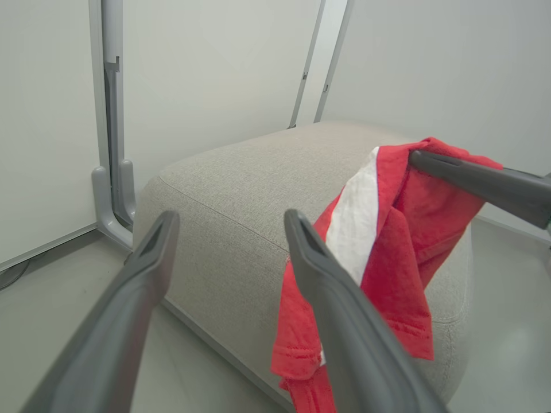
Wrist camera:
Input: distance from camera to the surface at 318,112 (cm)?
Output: approx. 152.7 cm
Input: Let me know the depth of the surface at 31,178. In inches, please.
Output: approx. 20.2 in
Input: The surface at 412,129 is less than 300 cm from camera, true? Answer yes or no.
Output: yes
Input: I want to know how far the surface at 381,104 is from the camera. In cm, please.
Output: approx. 135.6 cm
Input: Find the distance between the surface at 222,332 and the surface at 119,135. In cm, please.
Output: approx. 54.1 cm
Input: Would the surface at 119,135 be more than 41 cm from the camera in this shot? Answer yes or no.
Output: yes
